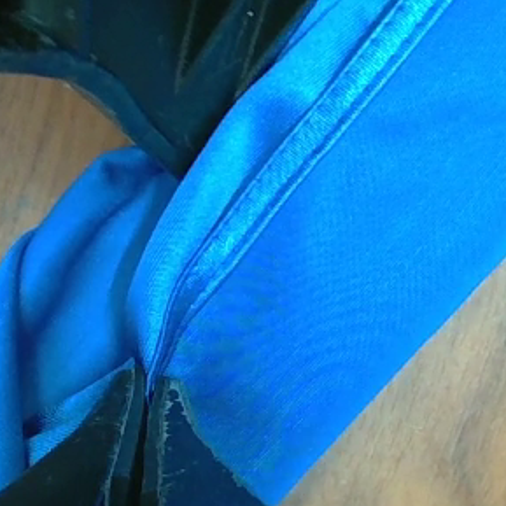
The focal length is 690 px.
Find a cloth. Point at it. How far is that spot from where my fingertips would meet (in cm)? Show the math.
Where the fingertips would meet: pixel (150, 391), depth: about 14.8 cm
Cloth: pixel (478, 55), depth: about 14.6 cm
Ahead = object depth - fingertip depth = 14.6 - 14.8 = -0.2 cm
Right of the fingertips: about 7.1 cm
Down from the fingertips: about -7.2 cm
Straight-line distance = sqrt(ahead^2 + right^2 + down^2) = sqrt((-0.2)^2 + 7.1^2 + (-7.2)^2) = 10.1 cm
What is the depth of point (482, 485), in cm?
16.6
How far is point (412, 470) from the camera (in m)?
0.17
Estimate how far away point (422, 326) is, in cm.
15.2
